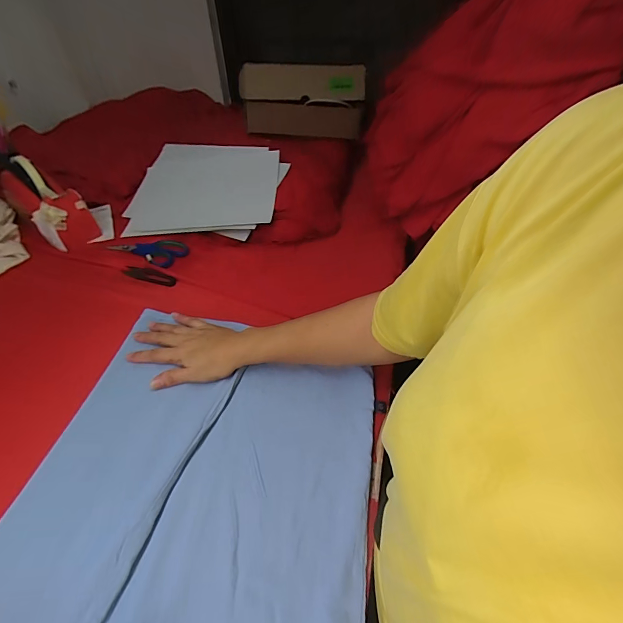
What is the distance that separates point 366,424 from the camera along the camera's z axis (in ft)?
1.46

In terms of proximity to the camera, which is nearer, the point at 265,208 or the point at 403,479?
the point at 403,479

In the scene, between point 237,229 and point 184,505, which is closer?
point 184,505

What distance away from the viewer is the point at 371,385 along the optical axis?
47.6 centimetres

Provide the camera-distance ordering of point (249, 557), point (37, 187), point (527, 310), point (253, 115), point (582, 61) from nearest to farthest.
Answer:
point (527, 310) < point (249, 557) < point (582, 61) < point (37, 187) < point (253, 115)

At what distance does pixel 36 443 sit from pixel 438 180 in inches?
27.23

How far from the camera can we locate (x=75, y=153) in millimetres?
946

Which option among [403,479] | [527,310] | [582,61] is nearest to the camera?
[527,310]

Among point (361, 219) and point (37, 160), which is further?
point (37, 160)

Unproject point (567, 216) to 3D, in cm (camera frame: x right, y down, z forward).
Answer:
(12.5, -4.6, 17.9)

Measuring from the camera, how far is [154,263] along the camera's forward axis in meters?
0.64

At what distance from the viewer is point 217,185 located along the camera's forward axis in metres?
0.81

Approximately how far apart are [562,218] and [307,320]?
0.31m

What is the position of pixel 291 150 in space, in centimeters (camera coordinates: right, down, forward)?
(-4.3, -35.7, 81.4)

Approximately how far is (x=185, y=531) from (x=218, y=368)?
0.579 ft

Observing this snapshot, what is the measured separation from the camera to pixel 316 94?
0.80m

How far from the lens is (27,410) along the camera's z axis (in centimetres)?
48.2

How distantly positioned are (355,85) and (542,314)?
77.2 centimetres

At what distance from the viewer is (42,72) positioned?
40.86 inches

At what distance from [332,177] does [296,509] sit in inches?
25.40

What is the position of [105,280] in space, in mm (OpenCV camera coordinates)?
(-339, -51, 605)

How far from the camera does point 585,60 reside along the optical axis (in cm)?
46.0

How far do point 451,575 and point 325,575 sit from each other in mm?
210
